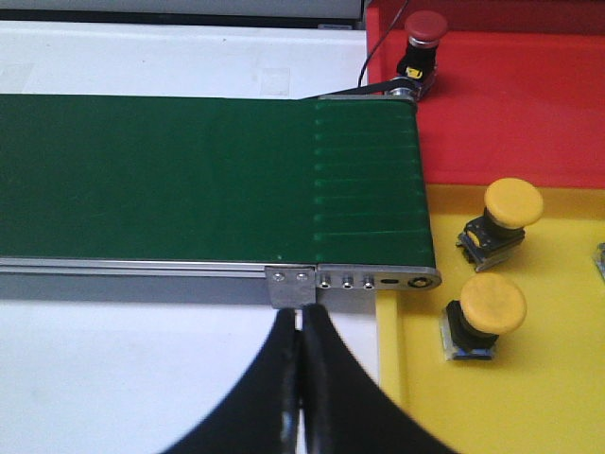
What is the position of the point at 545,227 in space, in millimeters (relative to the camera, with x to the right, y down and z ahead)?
(205, 9, 389)

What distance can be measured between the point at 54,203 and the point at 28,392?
13.4cm

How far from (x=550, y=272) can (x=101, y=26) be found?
53.1cm

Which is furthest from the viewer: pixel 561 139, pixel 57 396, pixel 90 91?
pixel 90 91

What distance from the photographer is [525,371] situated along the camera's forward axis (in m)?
0.328

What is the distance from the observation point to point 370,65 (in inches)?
18.01

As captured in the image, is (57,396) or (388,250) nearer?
(388,250)

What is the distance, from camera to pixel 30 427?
317 millimetres

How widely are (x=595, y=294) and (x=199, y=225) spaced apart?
0.983 ft

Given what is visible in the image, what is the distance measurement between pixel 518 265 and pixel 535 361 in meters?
0.076

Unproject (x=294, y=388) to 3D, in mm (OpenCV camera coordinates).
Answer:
(-1, 30, 82)

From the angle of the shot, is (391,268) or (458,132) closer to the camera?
(391,268)

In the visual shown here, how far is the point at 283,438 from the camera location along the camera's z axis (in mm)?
64

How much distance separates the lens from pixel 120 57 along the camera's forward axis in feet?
1.701

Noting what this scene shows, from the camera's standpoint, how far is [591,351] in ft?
1.096

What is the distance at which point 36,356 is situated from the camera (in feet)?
1.125

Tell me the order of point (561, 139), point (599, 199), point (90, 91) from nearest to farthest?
point (599, 199) < point (561, 139) < point (90, 91)

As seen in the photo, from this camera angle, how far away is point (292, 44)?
1.720 feet

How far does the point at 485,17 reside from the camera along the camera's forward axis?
1.675ft

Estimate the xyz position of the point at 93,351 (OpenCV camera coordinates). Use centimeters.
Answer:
(-15.1, 9.9, 34.4)

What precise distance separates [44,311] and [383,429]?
0.363 metres

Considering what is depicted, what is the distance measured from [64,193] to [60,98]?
0.097m

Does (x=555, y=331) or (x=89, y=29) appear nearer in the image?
(x=555, y=331)
